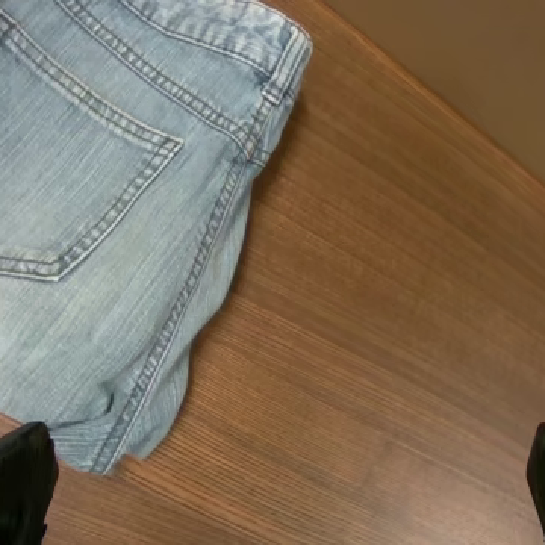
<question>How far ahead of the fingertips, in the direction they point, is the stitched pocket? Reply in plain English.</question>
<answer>Along the tool axis, the stitched pocket sits beyond the tool tip by 20.7 cm.</answer>
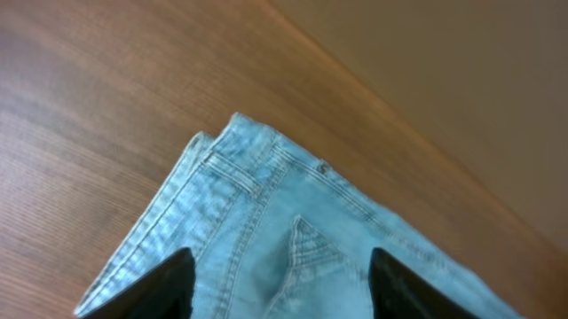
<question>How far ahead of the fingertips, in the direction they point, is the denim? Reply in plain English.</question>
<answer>Along the tool axis, the denim sits beyond the tool tip by 15.1 cm.</answer>
